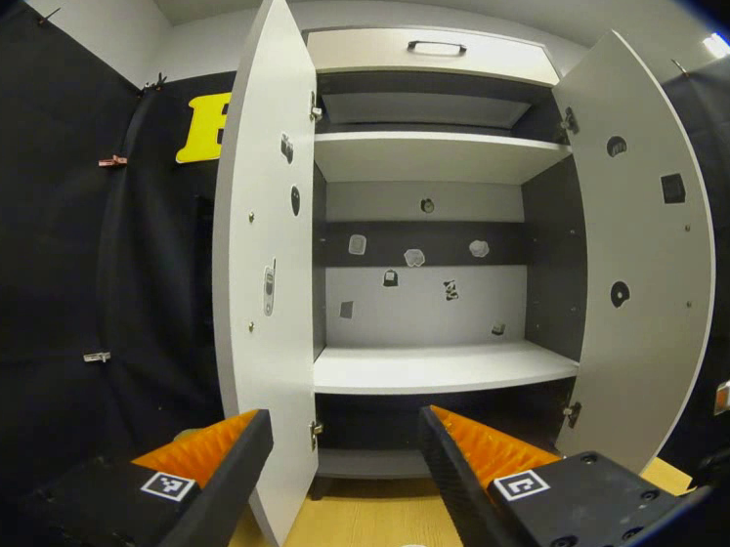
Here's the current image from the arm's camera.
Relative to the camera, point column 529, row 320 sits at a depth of 67.2 centimeters.
